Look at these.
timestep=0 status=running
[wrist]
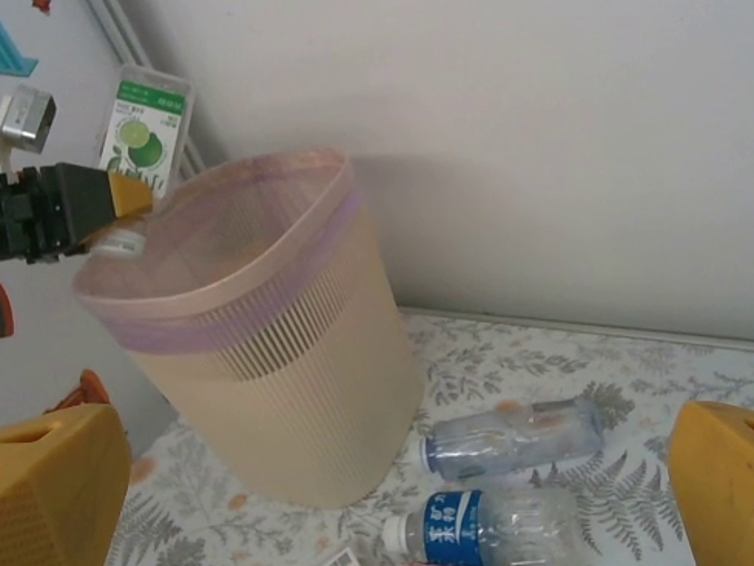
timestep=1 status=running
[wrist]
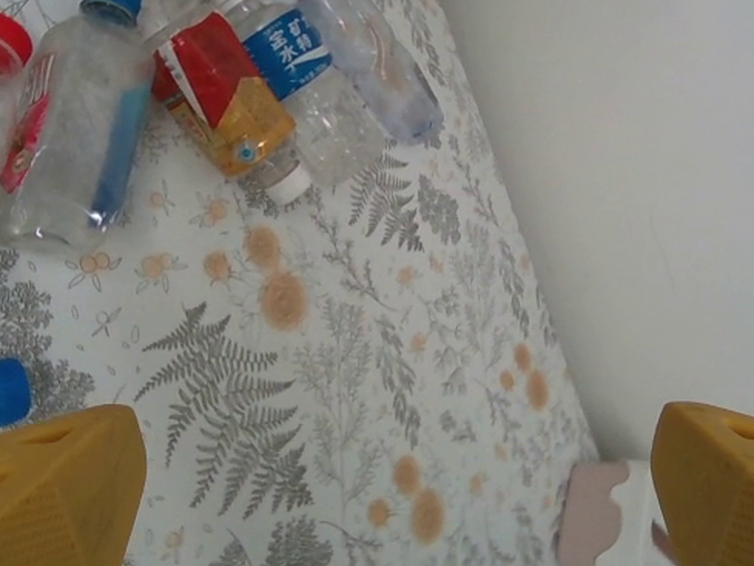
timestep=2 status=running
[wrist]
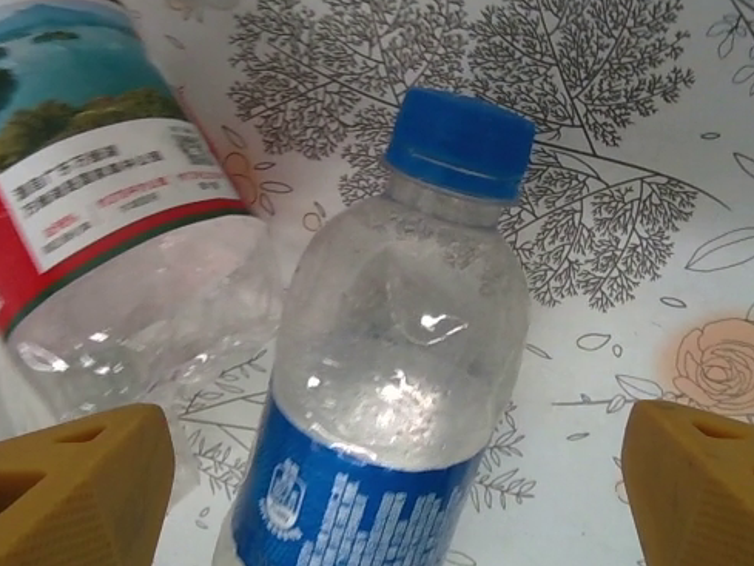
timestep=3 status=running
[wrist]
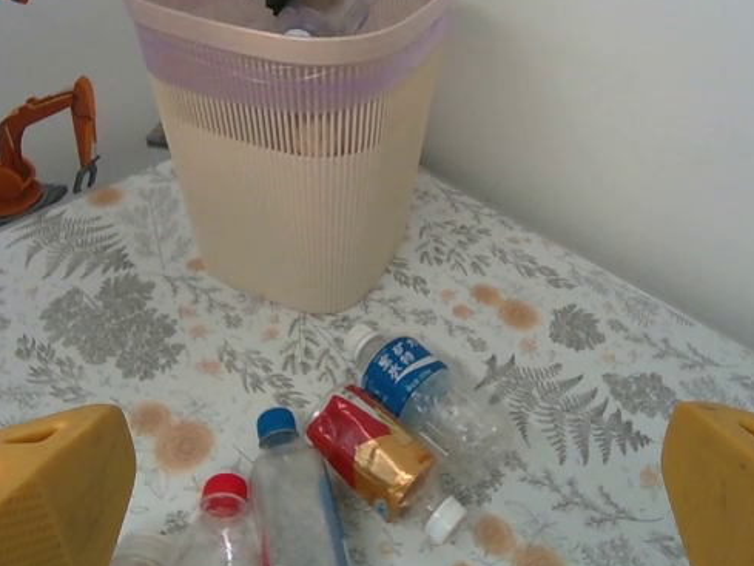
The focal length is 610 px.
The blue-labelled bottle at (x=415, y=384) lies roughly 40.5cm from the fingertips.
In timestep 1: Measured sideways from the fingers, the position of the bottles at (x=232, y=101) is 10.0cm to the left.
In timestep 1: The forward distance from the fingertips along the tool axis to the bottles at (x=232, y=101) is 29.3cm.
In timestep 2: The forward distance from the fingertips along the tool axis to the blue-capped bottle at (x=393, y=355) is 2.7cm.
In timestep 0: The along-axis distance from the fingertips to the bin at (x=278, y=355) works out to 33.3cm.
